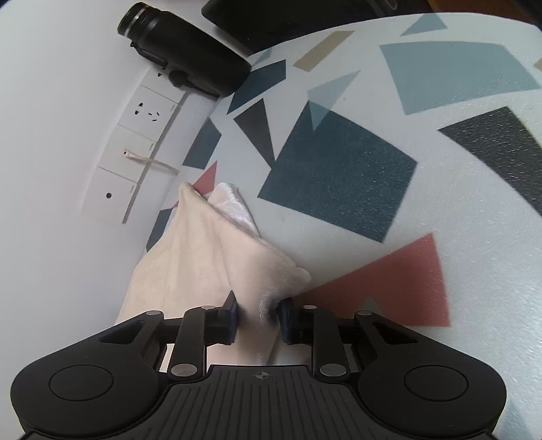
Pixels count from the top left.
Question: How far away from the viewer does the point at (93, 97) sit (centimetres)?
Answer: Roughly 33.3 cm from the viewpoint.

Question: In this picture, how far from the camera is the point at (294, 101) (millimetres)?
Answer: The camera is 257 mm from the point at (294, 101).

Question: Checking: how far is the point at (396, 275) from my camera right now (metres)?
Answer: That's 0.130 m.

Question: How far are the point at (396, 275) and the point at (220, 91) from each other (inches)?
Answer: They're about 16.5 in apart.

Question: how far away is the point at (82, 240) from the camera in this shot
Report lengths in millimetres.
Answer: Looks like 409 mm.

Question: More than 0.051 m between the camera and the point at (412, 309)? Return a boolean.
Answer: true

